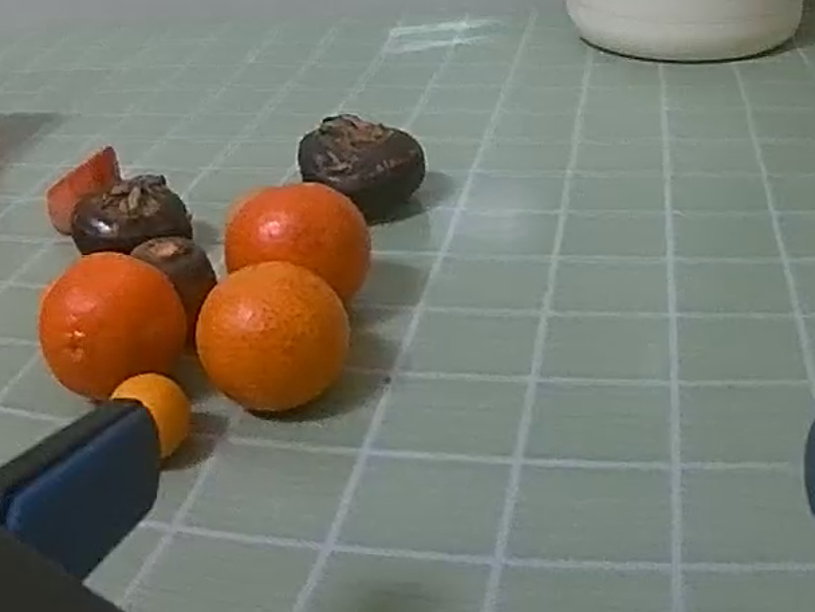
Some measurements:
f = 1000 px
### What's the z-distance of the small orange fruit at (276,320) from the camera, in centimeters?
Approximately 24.0 cm.

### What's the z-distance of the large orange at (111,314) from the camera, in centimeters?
Approximately 24.2 cm.

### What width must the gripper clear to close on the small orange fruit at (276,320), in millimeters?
Around 38 mm, I'd say.

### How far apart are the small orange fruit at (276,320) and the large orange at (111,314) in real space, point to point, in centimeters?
I get 4.5 cm.

